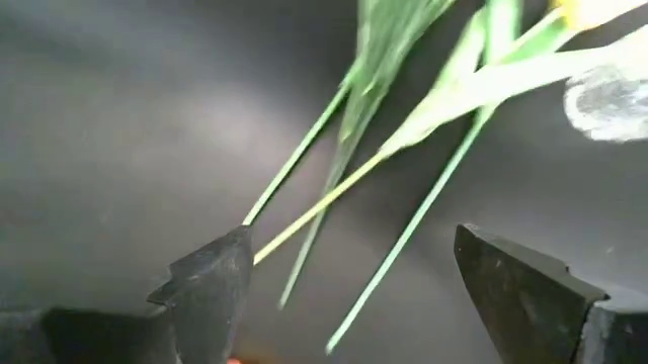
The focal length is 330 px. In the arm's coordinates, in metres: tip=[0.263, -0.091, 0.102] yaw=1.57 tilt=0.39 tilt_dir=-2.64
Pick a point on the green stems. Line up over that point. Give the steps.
Green stems: at (408, 229)
Where the gripper would land: (379, 208)
Offset right in the picture: about 0.019 m
Offset up in the picture: about -0.014 m
Picture right, in the arm's axes = (cos(yaw), sin(yaw)) = (cos(1.57), sin(1.57)) = (0.001, 1.000)
Picture up, in the arm's axes = (-sin(yaw), cos(yaw)) = (-1.000, 0.001)
Move = offset right * picture right + offset up * picture up = 0.019 * (0.001, 1.000) + (-0.014) * (-1.000, 0.001) = (0.014, 0.019) m
Target = tip + move = (0.263, -0.091) + (0.014, 0.019) = (0.277, -0.072) m
Distance to move = sqrt(0.014^2 + 0.019^2) = 0.024 m
Lined up to begin with (within 0.02 m)? 0.024 >= 0.02, so no
